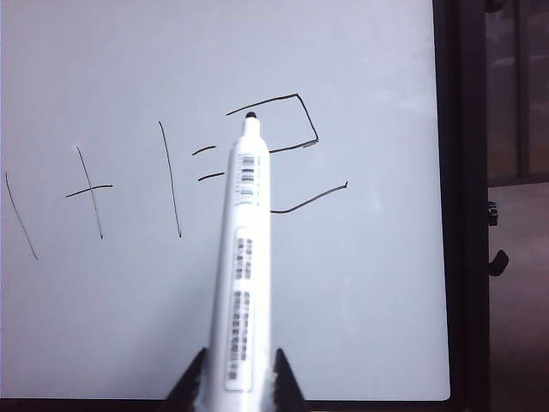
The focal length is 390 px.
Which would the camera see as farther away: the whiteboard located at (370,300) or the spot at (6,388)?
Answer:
The spot at (6,388).
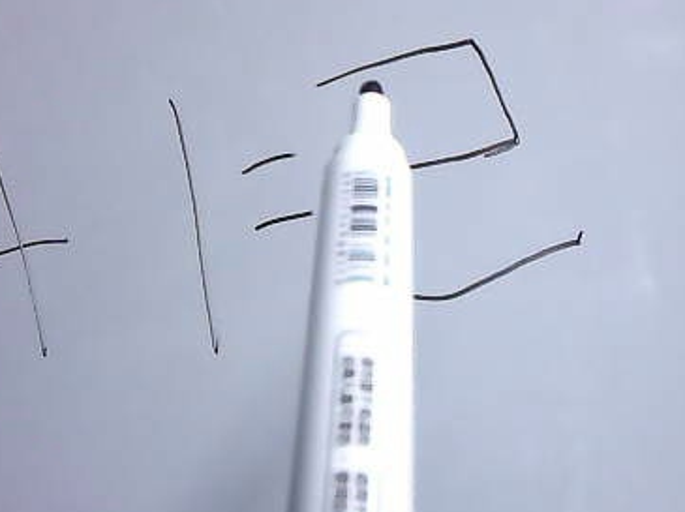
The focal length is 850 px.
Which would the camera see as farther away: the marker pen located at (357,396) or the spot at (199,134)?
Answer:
The spot at (199,134).
